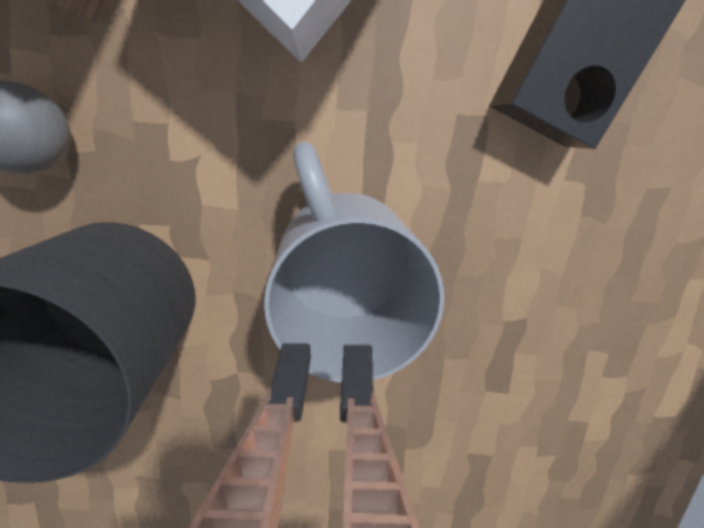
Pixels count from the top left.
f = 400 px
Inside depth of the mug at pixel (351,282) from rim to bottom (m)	0.06
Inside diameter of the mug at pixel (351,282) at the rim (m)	0.07
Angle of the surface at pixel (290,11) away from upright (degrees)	90
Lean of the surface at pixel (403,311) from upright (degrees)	0
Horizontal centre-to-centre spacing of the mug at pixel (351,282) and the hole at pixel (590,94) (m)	0.14
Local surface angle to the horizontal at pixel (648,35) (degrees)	0
